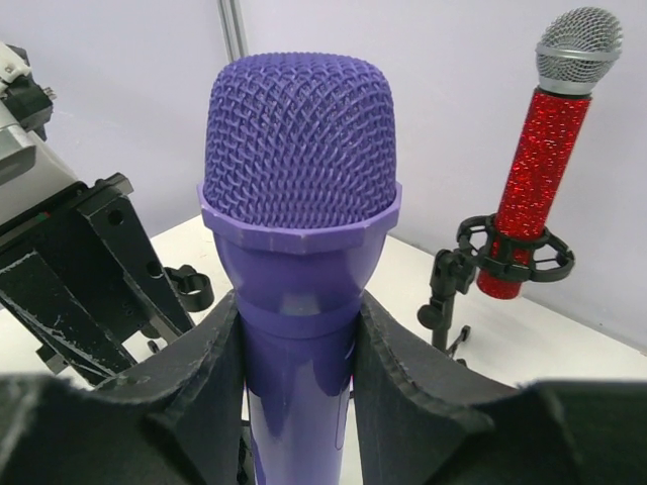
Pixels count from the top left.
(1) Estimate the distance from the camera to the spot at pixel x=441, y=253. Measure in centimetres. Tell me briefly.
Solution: The depth is 35.0 centimetres.
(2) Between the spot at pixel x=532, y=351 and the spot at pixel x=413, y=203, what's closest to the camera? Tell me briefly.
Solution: The spot at pixel x=532, y=351, by the look of it.
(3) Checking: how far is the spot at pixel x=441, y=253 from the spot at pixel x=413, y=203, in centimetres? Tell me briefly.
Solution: I get 35.4 centimetres.
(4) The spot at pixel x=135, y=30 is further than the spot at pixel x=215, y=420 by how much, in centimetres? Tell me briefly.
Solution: 61.2 centimetres, approximately.
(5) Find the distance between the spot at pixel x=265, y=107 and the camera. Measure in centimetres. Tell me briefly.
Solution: Close to 8.7 centimetres.
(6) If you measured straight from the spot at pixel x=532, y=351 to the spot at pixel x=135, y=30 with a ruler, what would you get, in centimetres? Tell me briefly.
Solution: Best guess: 74.8 centimetres.
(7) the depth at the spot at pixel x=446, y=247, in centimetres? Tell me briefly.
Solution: 68.1 centimetres or so.
